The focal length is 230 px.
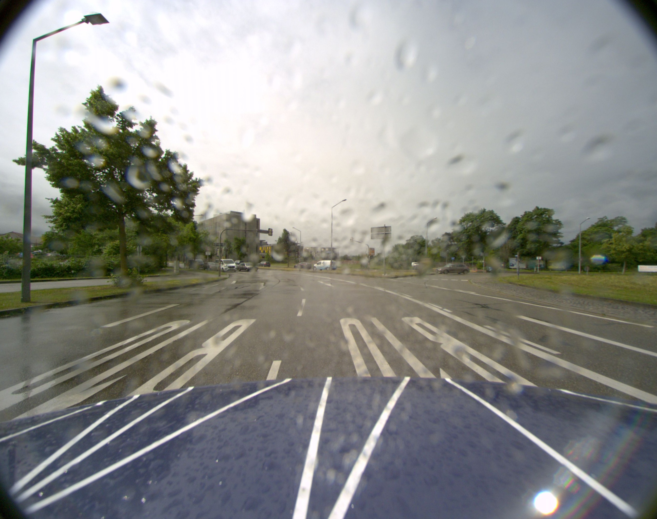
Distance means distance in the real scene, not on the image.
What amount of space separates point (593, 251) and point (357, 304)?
7591 centimetres

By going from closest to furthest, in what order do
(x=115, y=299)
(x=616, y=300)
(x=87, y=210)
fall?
(x=616, y=300), (x=115, y=299), (x=87, y=210)

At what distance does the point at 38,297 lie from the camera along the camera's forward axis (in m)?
10.1

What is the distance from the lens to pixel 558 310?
25.2ft

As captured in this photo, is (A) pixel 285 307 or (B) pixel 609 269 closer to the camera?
(A) pixel 285 307

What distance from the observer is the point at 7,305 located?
8.43 m

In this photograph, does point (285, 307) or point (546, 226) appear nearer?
point (285, 307)

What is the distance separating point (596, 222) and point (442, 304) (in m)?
93.9

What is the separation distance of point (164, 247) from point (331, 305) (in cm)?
3100

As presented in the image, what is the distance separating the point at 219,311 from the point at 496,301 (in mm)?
10516

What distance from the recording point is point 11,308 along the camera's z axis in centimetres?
774

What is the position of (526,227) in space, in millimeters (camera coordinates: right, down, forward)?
(48027, -8414, 56475)

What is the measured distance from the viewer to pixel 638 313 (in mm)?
6904

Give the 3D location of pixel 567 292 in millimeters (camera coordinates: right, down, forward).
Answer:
(10750, 1371, 10454)

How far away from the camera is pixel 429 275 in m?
28.2

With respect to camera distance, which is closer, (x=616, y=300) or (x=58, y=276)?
(x=616, y=300)

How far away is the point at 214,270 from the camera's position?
115 ft

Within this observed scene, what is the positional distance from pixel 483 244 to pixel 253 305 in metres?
88.3

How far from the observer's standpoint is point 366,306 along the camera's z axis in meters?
8.56

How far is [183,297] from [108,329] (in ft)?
18.1

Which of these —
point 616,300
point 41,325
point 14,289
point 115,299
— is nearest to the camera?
point 41,325

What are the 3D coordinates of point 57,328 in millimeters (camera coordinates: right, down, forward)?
(-6850, 1678, 5800)

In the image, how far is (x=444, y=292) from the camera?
1226cm
